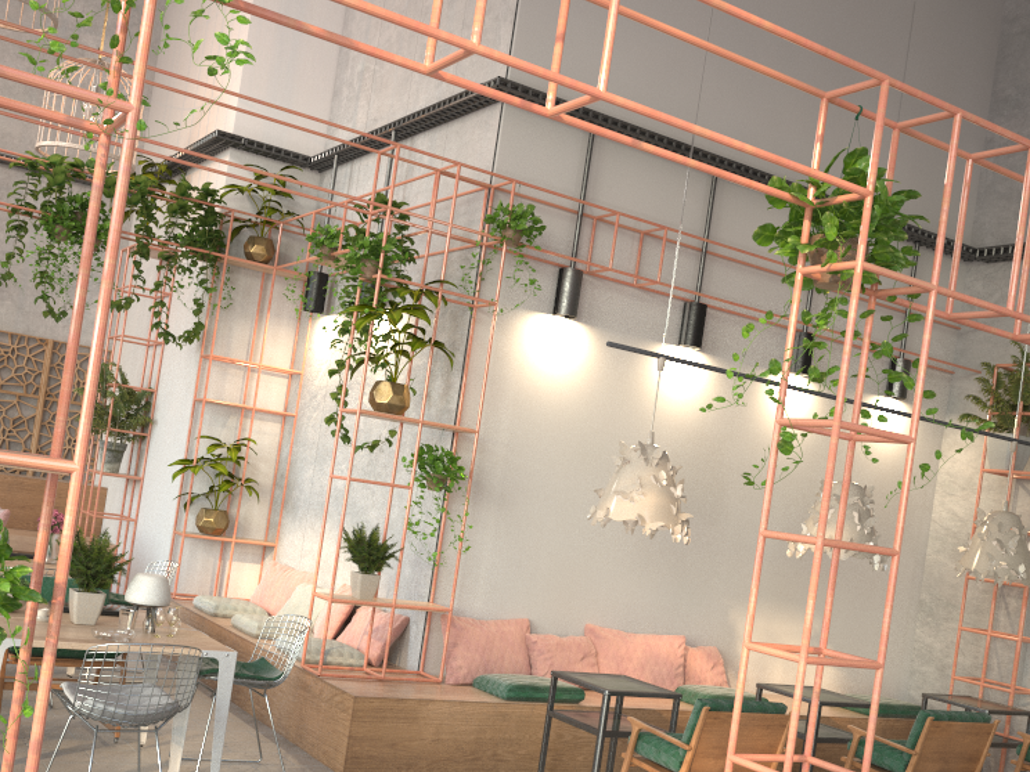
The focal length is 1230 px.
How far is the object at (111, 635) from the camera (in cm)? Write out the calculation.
Endpoints: (94, 635), (134, 634)
True size ≈ 20.5 cm
Size in the image = √((134 - 94)² + (635 - 634)²) = 40 px
Distance = focal length × true size / size in the image = 1230 × 20.5 / 40 = 630.4 cm
